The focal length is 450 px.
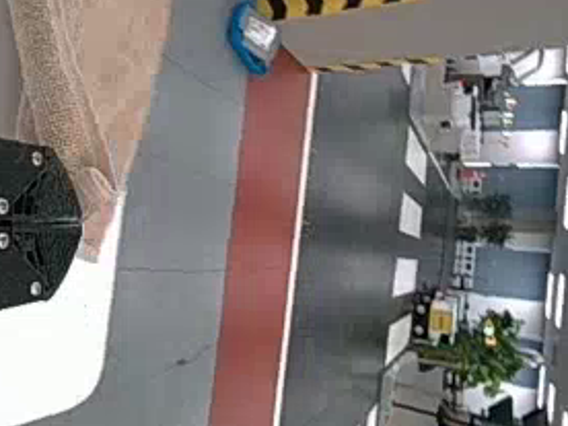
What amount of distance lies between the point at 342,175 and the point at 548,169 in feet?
39.546

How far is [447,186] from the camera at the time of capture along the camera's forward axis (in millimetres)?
11738

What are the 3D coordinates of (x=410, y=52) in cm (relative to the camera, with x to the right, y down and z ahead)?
(69.6, -89.9, 260.9)

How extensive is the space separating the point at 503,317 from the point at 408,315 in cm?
319.6

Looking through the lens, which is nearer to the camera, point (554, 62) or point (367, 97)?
point (367, 97)

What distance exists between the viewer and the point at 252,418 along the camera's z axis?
8.675 ft

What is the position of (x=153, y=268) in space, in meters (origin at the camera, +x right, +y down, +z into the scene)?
(-0.518, 0.220, 1.715)

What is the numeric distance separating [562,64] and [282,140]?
13.254m

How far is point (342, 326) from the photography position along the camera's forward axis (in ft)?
13.997

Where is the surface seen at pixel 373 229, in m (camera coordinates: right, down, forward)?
(0.960, 0.183, 5.053)

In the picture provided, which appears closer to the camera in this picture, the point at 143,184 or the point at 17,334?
the point at 17,334

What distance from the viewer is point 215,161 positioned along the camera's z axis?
2.064 m

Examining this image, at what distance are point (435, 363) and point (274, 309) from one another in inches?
242.79

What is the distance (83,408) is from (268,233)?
1.464m

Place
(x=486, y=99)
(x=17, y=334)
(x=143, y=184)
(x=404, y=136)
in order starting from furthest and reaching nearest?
(x=486, y=99), (x=404, y=136), (x=143, y=184), (x=17, y=334)

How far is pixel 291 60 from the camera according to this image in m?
2.765

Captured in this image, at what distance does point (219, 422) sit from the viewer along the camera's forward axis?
228.1 cm

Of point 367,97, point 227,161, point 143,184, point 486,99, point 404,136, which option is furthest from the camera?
point 486,99

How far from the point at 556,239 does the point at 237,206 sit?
508.85 inches

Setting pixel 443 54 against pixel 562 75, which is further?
pixel 562 75

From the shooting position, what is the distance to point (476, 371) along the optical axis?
8.036 m

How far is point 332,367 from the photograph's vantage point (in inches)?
159.17

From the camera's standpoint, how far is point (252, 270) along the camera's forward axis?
2503mm
